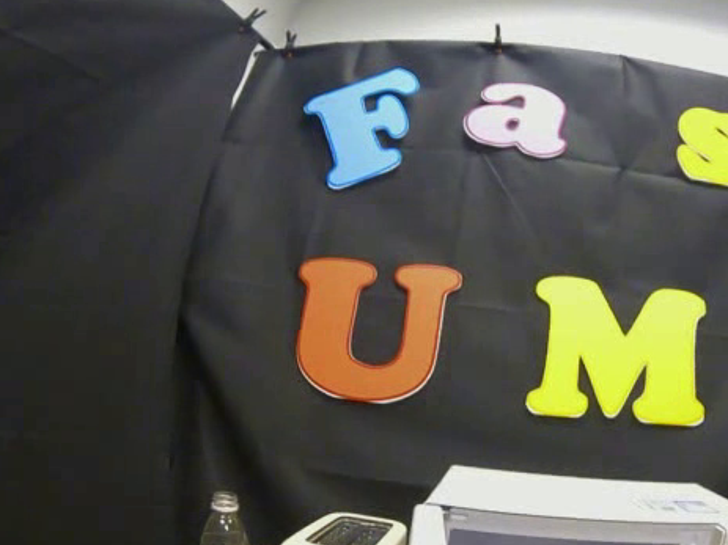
[request] From the camera, how far is the point at <318, 137> (millimetres)?
[reply] 1072 mm
[request] I'd like the distance from the camera to the point at <249, 462>. Report lengths in millimetres.
[reply] 844 mm
[request] Let me know the depth of the point at <150, 88>. Report lengths in millimetres.
[reply] 870 mm
[request] Is the point at <551, 421> nearer the camera than the point at <598, 135>, or is it the reverse?
[reply] the point at <551, 421>
